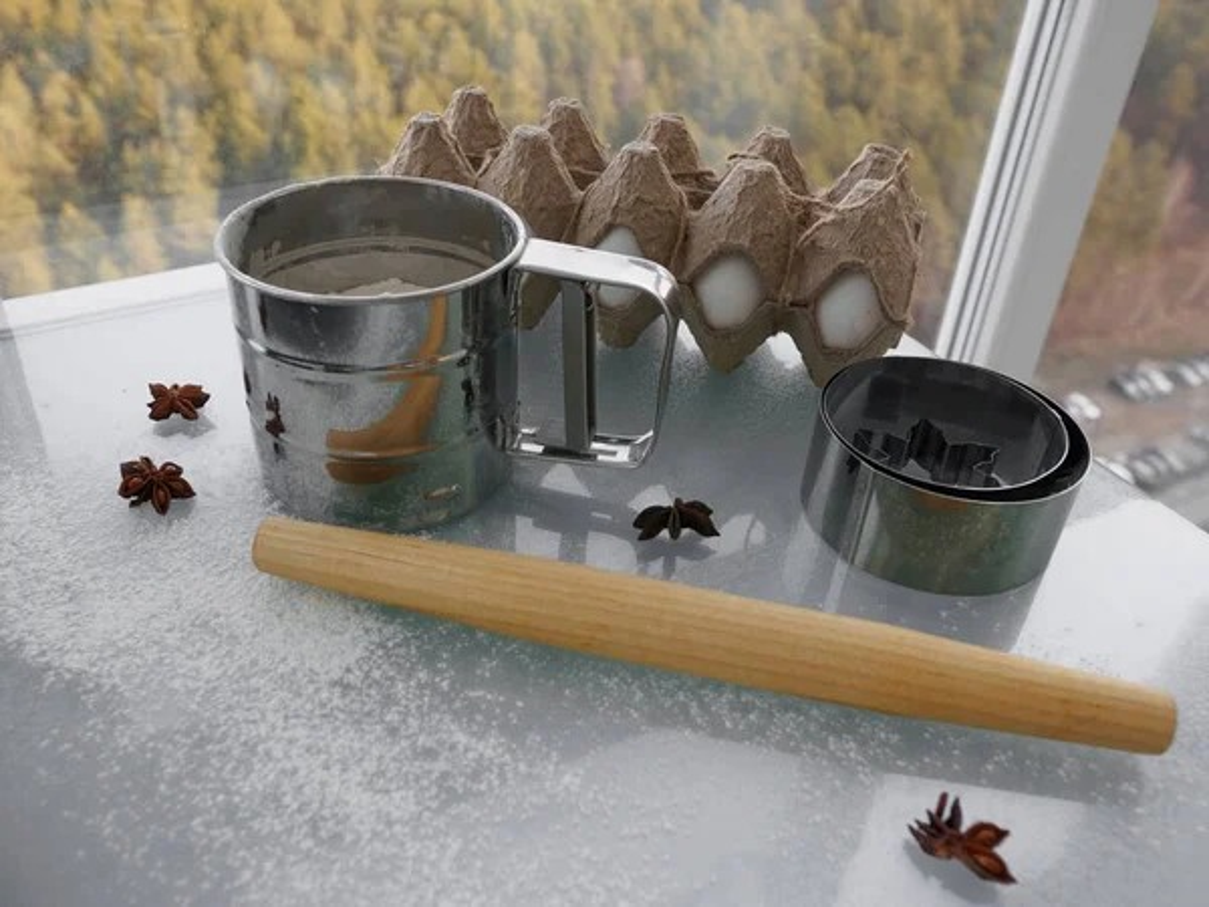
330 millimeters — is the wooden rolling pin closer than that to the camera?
Nope
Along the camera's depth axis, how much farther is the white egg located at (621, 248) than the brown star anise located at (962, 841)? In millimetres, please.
About 176 millimeters
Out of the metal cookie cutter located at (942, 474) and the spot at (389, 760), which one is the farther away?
The metal cookie cutter located at (942, 474)
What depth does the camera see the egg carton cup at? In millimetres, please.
About 691 millimeters
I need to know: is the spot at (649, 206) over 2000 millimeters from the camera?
Nope
